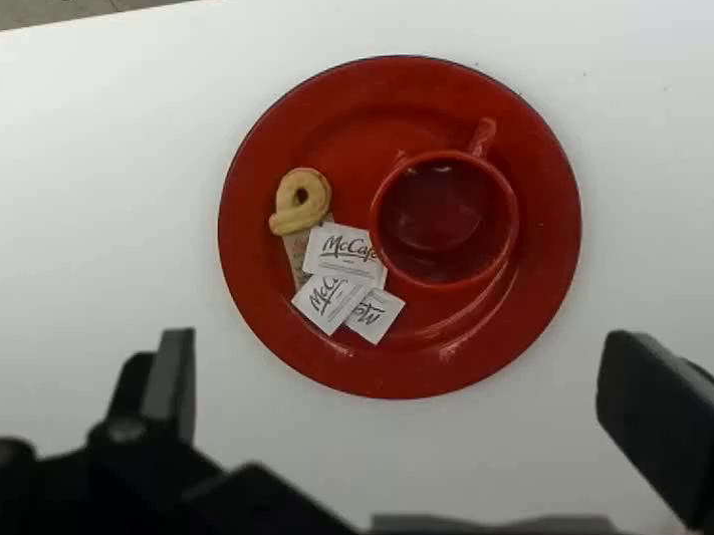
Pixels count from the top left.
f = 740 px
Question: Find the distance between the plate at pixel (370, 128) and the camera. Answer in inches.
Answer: It's 21.6in away.

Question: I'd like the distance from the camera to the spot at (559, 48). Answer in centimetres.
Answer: I'd say 53.1cm.

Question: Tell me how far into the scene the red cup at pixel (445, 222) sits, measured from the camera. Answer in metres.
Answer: It's 0.558m away.

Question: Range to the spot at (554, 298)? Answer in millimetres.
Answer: Roughly 567mm from the viewpoint.

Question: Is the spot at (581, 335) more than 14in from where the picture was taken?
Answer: yes

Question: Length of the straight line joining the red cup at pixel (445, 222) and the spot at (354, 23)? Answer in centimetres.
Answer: It's about 15.8cm.

